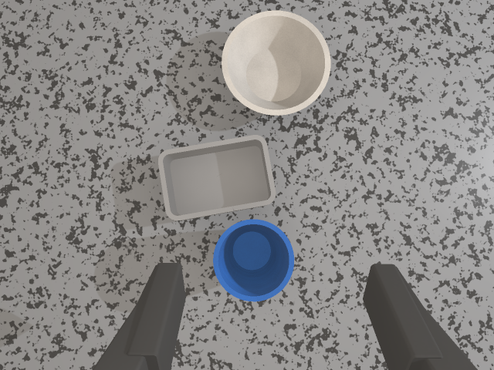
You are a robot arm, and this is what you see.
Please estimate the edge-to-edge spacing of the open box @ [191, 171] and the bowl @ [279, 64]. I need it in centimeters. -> 1.6
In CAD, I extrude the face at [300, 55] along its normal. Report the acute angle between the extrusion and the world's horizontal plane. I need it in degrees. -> 37
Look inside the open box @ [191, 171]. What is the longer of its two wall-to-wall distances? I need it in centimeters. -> 7.4
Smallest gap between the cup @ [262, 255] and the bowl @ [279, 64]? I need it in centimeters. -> 7.8
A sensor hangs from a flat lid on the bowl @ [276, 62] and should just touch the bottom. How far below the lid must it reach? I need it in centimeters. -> 2.2
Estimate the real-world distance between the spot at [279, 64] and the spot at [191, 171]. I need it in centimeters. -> 11.3
